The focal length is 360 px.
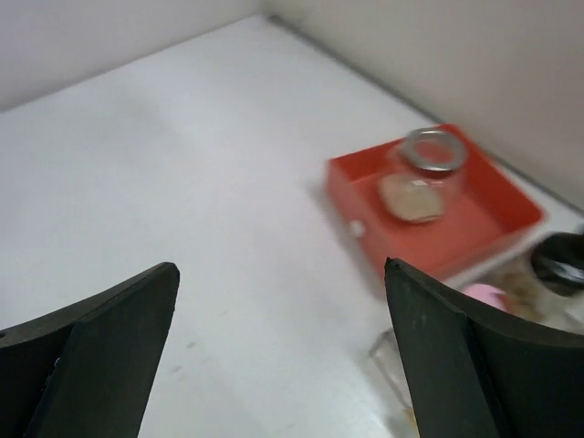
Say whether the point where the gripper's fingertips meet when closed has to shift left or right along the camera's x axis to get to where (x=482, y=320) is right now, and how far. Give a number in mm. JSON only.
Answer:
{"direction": "right", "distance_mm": 49}

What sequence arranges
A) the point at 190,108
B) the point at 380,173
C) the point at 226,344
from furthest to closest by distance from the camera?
the point at 190,108
the point at 380,173
the point at 226,344

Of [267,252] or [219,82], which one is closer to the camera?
[267,252]

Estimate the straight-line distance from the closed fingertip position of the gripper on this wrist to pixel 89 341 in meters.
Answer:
0.08

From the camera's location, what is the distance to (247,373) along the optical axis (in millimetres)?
360

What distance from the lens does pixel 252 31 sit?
74.4 centimetres

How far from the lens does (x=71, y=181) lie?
50.1 centimetres

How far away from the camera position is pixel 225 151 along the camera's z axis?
1.766ft

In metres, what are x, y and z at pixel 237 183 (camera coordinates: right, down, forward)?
(-0.078, -0.052, 0.502)

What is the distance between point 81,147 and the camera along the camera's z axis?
0.54 m

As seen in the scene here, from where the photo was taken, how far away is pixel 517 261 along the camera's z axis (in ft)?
1.19

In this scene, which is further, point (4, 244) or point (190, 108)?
point (190, 108)

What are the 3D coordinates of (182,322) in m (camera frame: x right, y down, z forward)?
(-0.121, 0.109, 0.388)

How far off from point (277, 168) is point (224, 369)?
0.917ft

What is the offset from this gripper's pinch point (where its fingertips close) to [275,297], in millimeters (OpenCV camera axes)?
(-16, 67, 258)

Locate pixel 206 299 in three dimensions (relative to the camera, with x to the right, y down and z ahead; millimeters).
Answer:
(-98, 88, 404)

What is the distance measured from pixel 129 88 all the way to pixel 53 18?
0.14 m

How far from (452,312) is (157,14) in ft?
2.50

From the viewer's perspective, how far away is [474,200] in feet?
1.61

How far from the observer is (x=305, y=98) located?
615mm

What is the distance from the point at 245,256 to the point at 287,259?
0.05 m

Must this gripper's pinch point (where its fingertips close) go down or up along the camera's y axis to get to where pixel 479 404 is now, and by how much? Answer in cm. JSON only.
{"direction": "down", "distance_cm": 1.9}

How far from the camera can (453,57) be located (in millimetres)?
533

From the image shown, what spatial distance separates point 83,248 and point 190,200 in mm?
142

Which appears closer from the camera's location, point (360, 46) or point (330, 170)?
point (330, 170)

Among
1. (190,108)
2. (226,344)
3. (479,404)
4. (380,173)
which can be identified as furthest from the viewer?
(190,108)

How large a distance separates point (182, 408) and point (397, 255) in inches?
10.14
